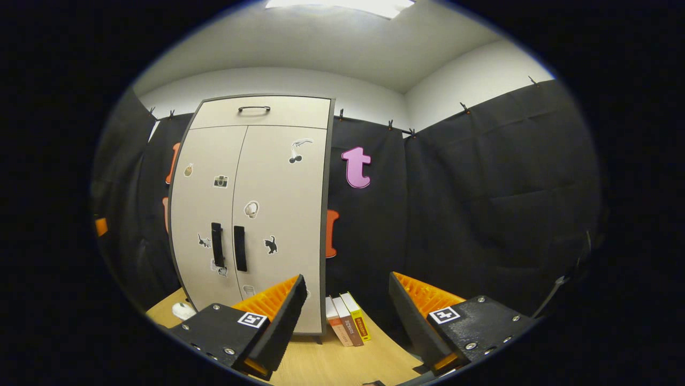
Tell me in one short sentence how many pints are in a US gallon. There are eight pints in a US gallon.
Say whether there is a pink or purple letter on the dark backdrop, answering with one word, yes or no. Yes
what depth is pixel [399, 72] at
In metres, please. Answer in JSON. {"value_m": 1.607}
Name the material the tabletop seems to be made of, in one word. Wood
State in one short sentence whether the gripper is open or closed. The gripper is open.
